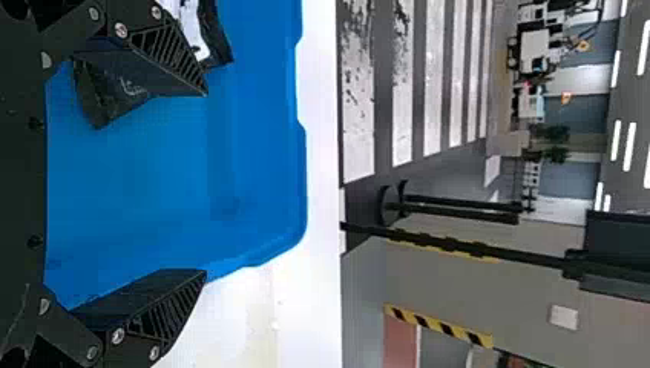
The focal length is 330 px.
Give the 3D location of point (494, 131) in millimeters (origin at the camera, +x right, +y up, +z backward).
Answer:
(3231, 989, -6311)

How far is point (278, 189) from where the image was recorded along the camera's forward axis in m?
0.339

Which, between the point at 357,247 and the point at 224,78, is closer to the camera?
the point at 224,78

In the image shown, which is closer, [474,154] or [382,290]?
[382,290]

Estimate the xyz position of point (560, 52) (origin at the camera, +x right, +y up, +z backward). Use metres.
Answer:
(5.808, 3.216, -8.118)

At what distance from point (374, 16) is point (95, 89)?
2.226m

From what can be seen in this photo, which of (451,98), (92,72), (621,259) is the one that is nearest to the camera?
(92,72)

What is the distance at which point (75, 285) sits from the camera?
8.45 inches

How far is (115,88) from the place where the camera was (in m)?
0.228

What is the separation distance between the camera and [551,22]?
7.911 metres

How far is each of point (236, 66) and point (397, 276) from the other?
96.22 inches

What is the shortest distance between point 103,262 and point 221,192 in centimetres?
12.4

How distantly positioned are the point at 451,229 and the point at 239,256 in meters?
2.457

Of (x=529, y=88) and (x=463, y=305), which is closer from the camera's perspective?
(x=463, y=305)

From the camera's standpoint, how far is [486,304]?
2187 millimetres

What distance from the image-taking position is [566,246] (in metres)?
2.130

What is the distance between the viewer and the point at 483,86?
17.628 feet

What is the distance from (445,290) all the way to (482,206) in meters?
0.647

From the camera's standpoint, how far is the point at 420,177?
3172mm

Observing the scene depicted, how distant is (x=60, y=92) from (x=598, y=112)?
13.471 metres

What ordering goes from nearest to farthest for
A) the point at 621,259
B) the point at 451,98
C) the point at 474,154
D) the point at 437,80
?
the point at 621,259
the point at 437,80
the point at 451,98
the point at 474,154

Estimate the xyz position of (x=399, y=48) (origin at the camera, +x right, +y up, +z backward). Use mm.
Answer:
(559, 1018, -2499)

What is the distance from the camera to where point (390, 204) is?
2501 millimetres
